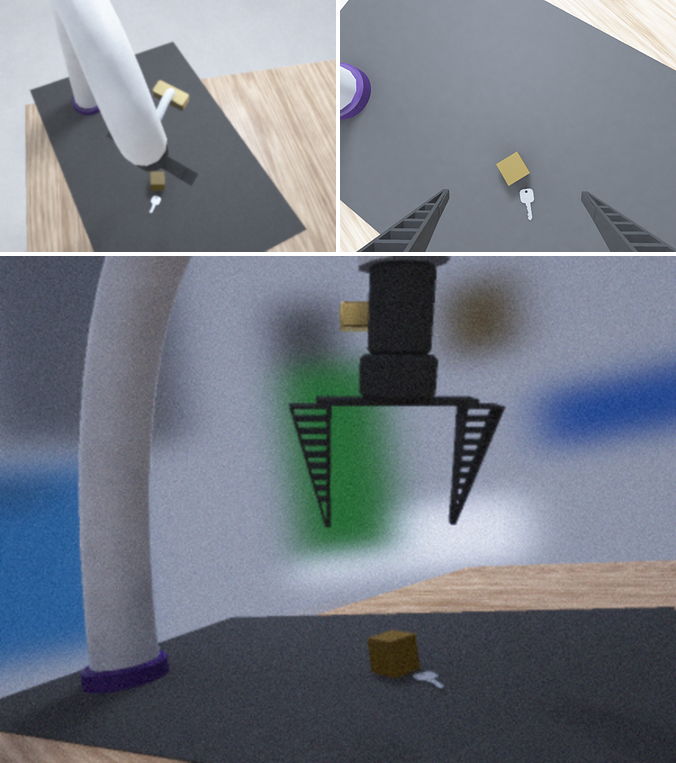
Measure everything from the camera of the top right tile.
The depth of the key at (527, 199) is 30.7 cm.
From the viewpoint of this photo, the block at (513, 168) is 28.7 cm away.
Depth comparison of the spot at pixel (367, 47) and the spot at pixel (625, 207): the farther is the spot at pixel (367, 47).
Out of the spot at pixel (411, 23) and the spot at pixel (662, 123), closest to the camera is the spot at pixel (662, 123).
